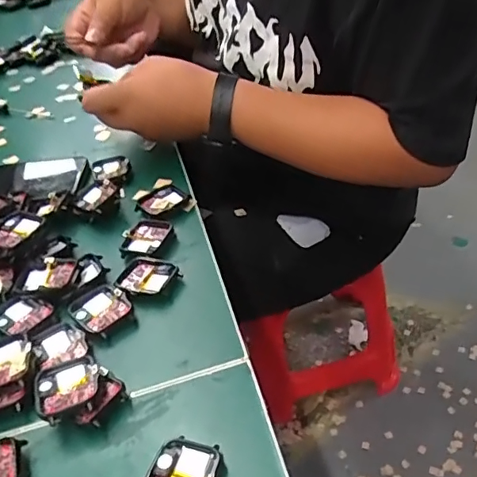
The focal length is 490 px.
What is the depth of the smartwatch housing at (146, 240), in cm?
43.3
